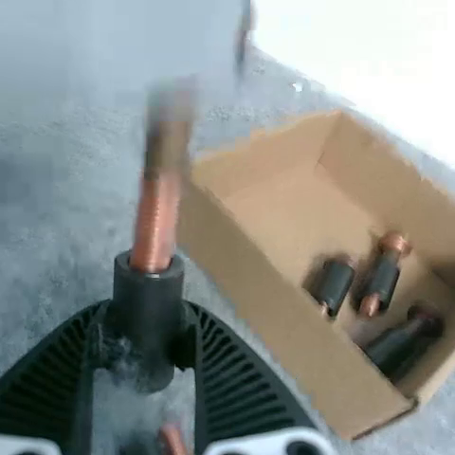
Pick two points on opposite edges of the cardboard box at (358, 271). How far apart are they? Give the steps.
Real size ≈ 15.2 cm
Endpoints: (249, 139), (446, 378)
Size in pixels = sqrt((446 - 249)^2 + (378 - 139)^2) = 310 px
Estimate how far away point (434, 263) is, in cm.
29.1
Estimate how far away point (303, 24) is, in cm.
42.2
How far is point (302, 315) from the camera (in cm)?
19.4
